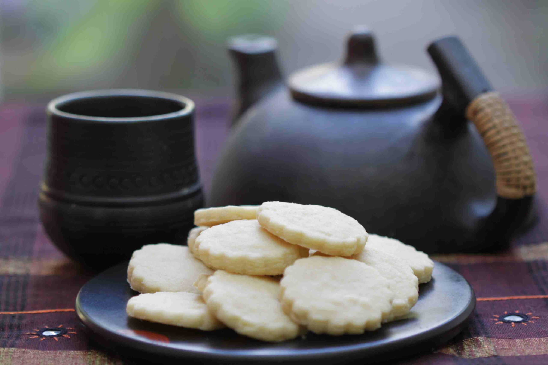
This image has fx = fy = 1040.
camera depth of the dark brown teapot (mm) = 608
point (x=266, y=312)/the dark ceramic cup farther from lens = dark ceramic cup
farther object (the teapot lid | the plate rim at (x=294, y=356)) = teapot lid
measured depth of the shortbread cookie at (x=245, y=249) (mm) = 457
distance camera to point (x=103, y=240) (mm) = 558
point (x=328, y=187) depth (mm) = 603
